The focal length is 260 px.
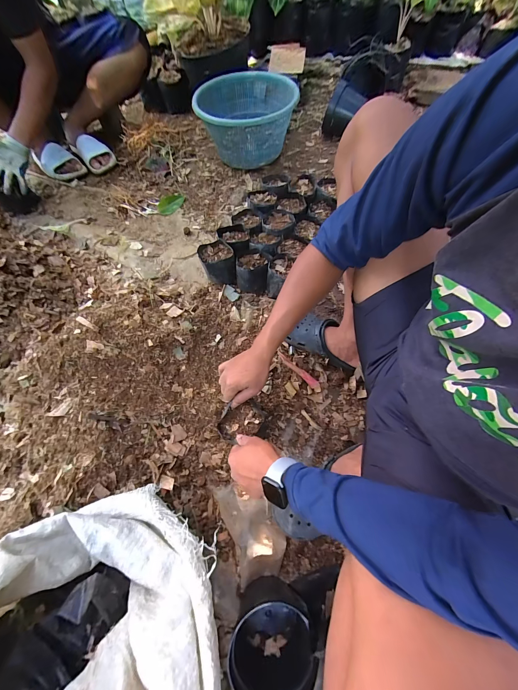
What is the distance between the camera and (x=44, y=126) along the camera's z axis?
1011mm

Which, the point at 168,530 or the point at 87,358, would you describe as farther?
the point at 87,358

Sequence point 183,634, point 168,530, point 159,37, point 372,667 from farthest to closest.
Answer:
point 159,37
point 168,530
point 183,634
point 372,667

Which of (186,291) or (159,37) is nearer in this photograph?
(186,291)

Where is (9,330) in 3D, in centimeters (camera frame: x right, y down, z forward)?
(-68.5, -3.9, 72.2)

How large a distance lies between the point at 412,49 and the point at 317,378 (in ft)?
5.51

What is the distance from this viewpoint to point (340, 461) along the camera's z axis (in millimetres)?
551

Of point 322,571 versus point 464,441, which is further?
point 322,571

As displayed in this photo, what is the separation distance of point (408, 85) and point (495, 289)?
165.3 cm

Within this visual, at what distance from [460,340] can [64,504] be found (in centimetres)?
70.4

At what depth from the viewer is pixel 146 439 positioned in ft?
1.89

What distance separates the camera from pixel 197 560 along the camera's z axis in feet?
1.29

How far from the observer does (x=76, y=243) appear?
909 mm

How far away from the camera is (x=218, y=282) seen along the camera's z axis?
786 mm

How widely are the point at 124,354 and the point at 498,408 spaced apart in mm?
665

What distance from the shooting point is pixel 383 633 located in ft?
0.82

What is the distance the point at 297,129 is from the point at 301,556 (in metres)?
1.62

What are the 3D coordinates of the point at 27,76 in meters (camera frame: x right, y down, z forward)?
(-0.737, -0.857, 0.839)

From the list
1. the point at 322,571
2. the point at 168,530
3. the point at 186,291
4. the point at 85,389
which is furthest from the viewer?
the point at 186,291

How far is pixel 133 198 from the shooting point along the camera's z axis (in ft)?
3.25

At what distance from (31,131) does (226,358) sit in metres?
1.21

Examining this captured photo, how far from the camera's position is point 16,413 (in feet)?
1.99

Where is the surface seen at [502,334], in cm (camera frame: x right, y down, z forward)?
(20.3, -0.9, 21.9)
